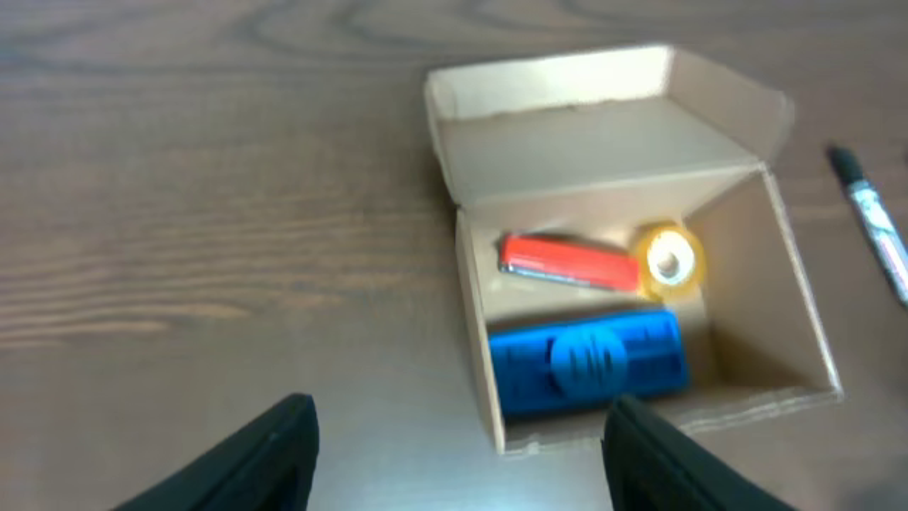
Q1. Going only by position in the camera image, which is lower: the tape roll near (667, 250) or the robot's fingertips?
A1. In the camera image, the robot's fingertips appear lower than the tape roll near (667, 250).

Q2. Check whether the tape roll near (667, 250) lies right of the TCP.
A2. Yep.

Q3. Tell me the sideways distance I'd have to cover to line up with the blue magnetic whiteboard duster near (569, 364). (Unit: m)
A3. To line the gripper up with the blue magnetic whiteboard duster near (569, 364), it needs to move 0.076 m to the right.

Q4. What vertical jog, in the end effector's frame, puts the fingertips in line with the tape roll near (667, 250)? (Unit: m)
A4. The up/down offset of the tape roll near (667, 250) from the tool axis, in the tool frame, is 0.078 m down.

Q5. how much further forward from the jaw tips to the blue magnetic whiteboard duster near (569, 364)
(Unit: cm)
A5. For the fingertips to be even with the blue magnetic whiteboard duster near (569, 364), the arm must advance 17.7 cm.

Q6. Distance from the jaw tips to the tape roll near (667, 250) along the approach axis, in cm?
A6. In the gripper's forward direction, the gap from the tips to the tape roll near (667, 250) measures 24.6 cm.

